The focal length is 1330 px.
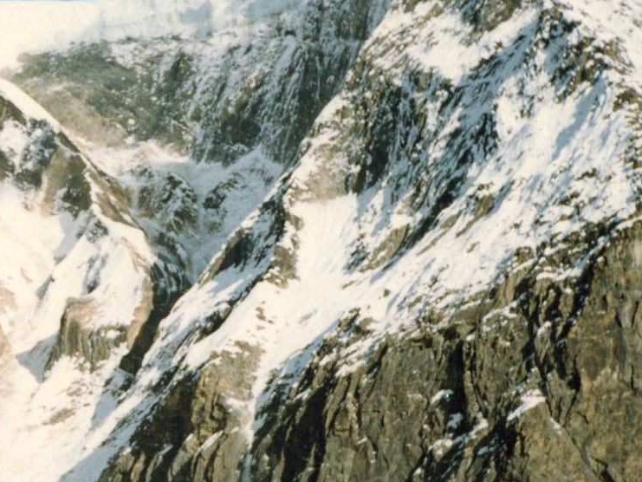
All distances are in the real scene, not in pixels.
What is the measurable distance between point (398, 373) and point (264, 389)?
13413mm

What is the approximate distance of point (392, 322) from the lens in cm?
7175

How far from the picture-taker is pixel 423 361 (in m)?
68.2

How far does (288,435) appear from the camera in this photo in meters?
72.0

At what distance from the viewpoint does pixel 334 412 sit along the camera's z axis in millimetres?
68883

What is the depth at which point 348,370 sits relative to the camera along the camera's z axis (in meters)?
70.4

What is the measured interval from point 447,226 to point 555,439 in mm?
19764

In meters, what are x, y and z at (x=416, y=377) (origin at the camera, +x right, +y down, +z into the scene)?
(4.71, 6.87, 67.80)

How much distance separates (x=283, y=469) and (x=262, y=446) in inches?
139

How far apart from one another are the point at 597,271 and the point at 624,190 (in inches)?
209

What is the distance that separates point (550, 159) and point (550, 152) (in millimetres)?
860

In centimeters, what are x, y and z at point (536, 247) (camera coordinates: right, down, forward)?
(1062, 41, 6886)

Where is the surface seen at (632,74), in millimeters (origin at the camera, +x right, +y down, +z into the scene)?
(17258, -9261, 79091)

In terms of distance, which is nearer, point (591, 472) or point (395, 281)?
point (591, 472)

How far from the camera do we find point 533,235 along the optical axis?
6972cm

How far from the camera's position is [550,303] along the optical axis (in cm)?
6568

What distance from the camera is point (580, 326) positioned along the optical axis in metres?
64.0

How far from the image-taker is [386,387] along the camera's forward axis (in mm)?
68195

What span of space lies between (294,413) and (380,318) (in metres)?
6.96

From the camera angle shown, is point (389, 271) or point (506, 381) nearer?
point (506, 381)
